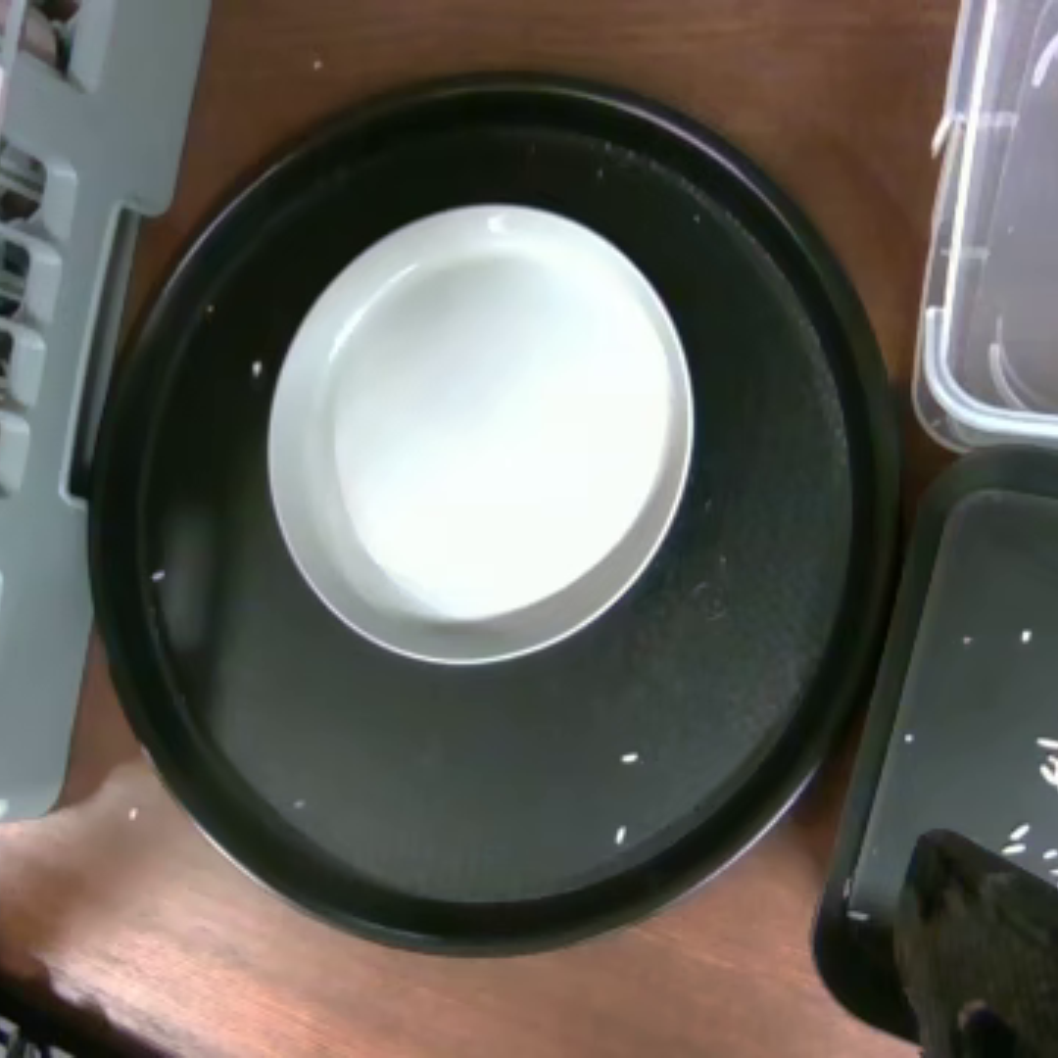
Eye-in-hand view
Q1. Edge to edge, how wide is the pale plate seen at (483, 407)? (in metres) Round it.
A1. approx. 0.18 m

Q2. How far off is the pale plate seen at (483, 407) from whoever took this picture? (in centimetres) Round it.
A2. approx. 41 cm

